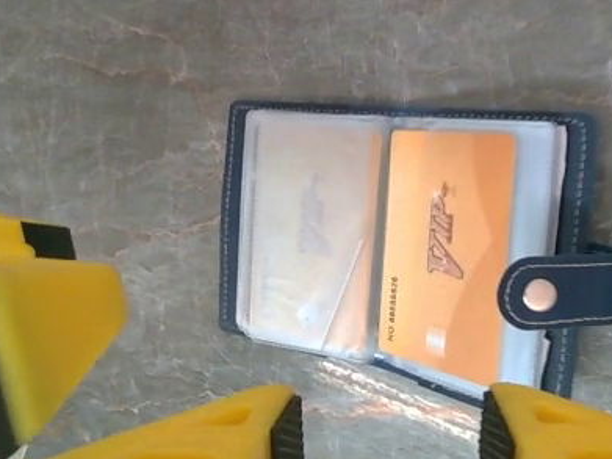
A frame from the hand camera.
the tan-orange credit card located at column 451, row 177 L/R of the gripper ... right
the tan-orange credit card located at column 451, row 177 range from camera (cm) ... 21.7
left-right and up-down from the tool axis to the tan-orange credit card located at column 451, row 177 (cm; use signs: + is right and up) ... (2.1, -2.2)
